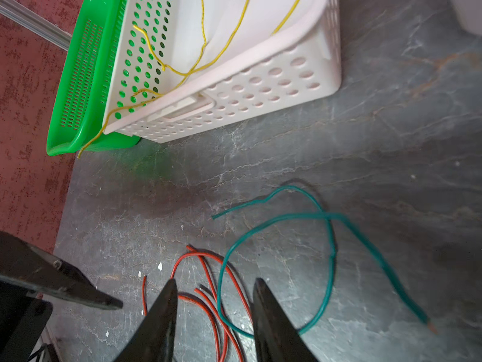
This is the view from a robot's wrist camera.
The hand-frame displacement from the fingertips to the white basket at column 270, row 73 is 0.038 meters right, 0.085 meters up and 0.087 meters forward.
